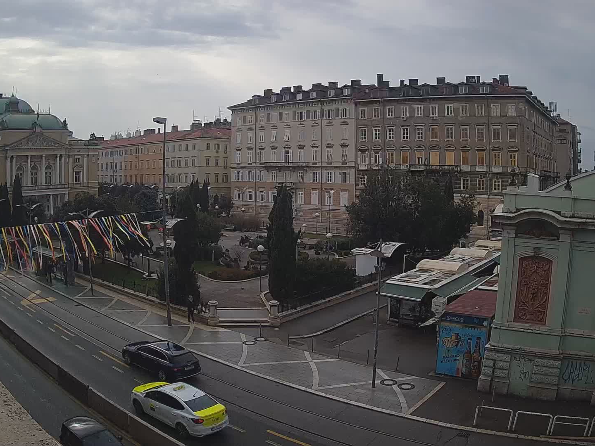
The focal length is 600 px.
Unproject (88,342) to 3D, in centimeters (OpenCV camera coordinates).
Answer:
(-1010, 578, 2923)

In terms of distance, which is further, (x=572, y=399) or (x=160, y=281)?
(x=160, y=281)

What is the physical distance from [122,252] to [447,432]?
114 feet

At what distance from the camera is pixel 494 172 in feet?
214

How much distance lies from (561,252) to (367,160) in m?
53.4

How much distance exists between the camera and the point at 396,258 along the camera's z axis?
48.8 m

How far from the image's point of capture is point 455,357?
2401cm

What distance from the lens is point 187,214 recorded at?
125 ft

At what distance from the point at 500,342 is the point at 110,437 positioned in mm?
13785

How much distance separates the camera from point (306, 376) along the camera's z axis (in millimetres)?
24238

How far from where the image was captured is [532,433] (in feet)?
61.1

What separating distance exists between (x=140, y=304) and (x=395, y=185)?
76.9ft

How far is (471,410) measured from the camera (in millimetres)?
20506

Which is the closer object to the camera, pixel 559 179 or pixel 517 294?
pixel 517 294

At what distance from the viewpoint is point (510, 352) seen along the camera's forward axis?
21.6 metres

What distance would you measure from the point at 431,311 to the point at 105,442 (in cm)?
1961

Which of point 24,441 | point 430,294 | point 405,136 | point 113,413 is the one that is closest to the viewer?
point 24,441

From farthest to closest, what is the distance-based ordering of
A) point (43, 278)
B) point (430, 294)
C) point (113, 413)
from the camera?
point (43, 278), point (430, 294), point (113, 413)

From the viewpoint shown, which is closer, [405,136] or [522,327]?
[522,327]

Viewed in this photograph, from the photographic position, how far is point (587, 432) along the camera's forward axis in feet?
61.4

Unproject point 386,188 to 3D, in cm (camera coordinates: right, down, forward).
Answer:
(744, -292, 4954)

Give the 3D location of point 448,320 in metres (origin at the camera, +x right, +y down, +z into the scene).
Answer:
(6.13, 3.95, 23.99)

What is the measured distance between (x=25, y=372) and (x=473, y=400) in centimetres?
1758
